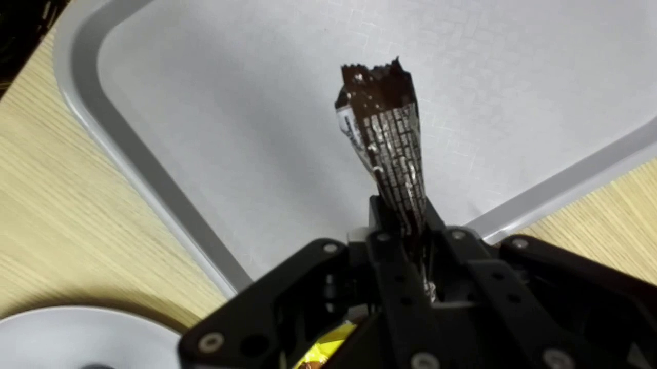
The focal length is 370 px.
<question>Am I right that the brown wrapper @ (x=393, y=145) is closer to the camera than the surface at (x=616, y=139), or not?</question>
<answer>yep</answer>
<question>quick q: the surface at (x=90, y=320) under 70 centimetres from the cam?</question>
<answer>yep</answer>
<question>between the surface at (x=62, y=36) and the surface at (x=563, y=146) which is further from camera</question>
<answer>the surface at (x=563, y=146)</answer>
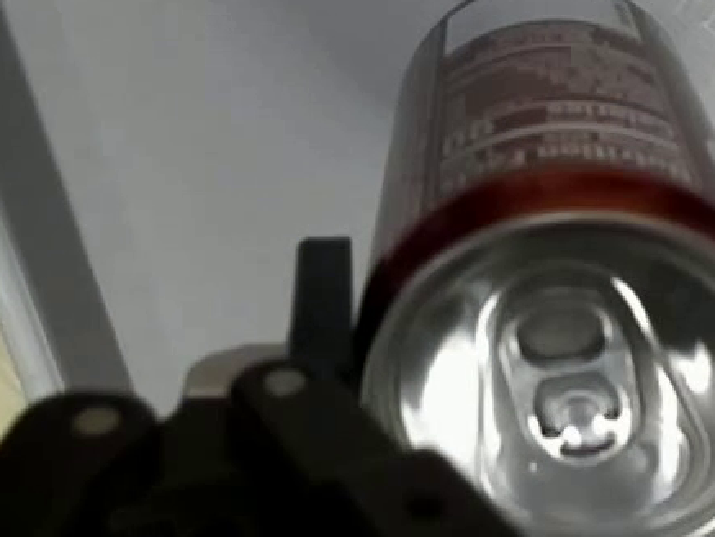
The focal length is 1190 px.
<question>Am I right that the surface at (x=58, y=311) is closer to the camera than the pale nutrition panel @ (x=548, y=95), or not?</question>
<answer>nope</answer>
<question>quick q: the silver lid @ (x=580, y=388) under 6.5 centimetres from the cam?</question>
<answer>nope</answer>
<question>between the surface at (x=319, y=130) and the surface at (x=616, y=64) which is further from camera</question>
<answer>the surface at (x=319, y=130)</answer>
